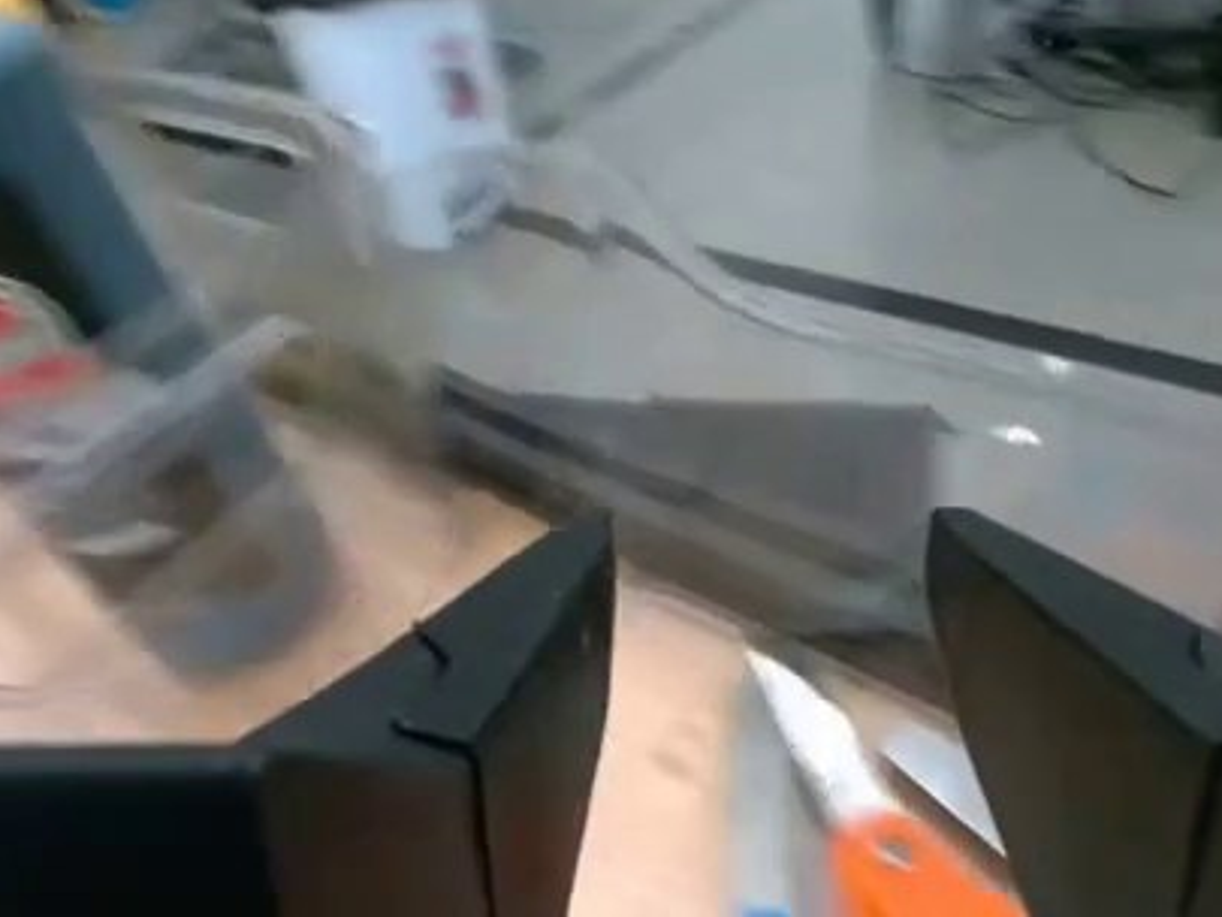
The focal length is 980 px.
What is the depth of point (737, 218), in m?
2.043
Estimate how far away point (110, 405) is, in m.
0.180
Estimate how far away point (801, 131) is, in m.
2.313
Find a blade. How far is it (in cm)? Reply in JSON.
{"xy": [822, 737], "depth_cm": 18.4}
